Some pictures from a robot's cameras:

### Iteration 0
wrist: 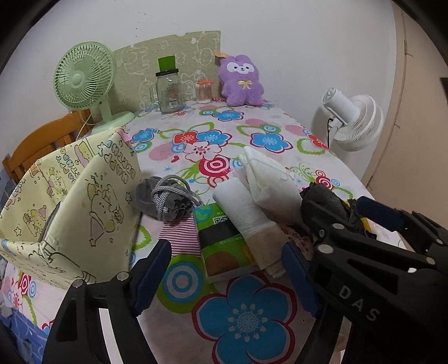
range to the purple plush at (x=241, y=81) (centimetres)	45.1
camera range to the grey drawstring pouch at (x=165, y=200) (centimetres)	15.8
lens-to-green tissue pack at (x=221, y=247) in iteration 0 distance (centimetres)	13.5

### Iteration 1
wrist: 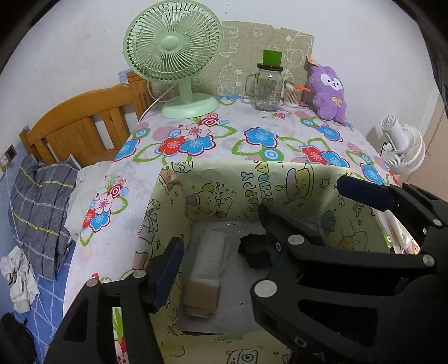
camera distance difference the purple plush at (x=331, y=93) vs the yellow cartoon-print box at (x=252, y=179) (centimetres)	24.8
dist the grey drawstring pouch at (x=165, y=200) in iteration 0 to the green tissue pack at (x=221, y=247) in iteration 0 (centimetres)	6.9
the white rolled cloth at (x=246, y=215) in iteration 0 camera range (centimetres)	13.4
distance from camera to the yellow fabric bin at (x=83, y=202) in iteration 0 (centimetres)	8.8
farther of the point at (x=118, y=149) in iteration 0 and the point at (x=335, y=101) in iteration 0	point at (x=335, y=101) in iteration 0
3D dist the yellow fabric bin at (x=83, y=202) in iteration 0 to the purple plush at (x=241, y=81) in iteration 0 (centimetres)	53.2
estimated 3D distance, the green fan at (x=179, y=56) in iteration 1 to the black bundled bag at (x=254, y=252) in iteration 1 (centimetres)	37.9
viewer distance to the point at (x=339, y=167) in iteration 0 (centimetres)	25.3
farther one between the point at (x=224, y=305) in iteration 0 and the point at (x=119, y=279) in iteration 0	point at (x=224, y=305) in iteration 0
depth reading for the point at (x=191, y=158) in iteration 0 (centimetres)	27.5
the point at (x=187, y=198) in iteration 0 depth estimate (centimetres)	17.1
